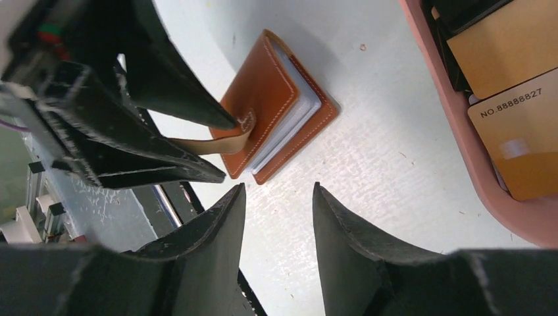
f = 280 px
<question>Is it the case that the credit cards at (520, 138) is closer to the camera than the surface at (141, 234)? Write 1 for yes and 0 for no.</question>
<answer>1</answer>
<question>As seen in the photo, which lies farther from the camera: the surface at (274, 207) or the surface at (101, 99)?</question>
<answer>The surface at (274, 207)</answer>
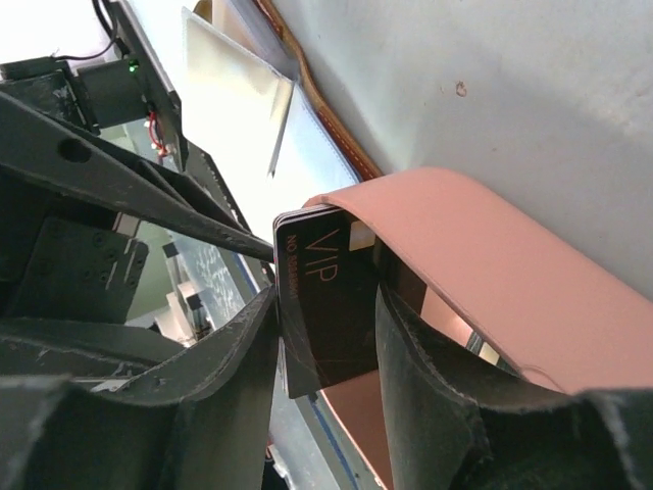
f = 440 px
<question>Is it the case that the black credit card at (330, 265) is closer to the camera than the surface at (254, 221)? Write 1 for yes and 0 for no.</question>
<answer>1</answer>
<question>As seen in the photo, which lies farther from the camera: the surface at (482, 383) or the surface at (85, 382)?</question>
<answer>The surface at (85, 382)</answer>
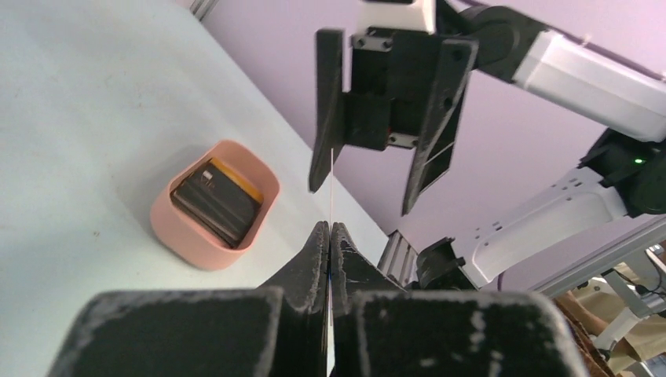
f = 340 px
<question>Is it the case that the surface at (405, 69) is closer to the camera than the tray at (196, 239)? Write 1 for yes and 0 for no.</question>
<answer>1</answer>
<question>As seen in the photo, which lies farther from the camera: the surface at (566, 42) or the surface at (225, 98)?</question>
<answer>The surface at (225, 98)</answer>
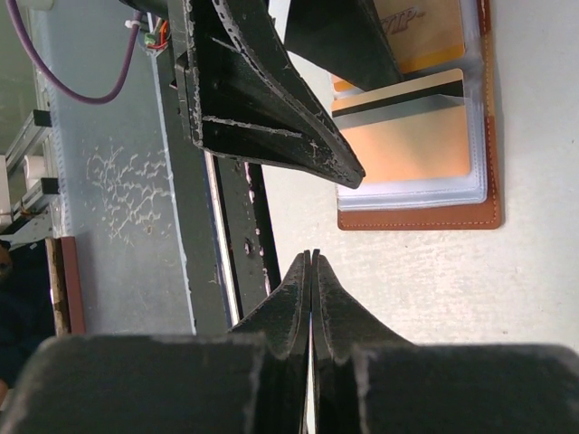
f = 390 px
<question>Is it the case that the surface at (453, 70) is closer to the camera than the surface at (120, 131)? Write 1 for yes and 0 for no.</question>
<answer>1</answer>
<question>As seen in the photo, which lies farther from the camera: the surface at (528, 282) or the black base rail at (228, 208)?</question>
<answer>The black base rail at (228, 208)</answer>
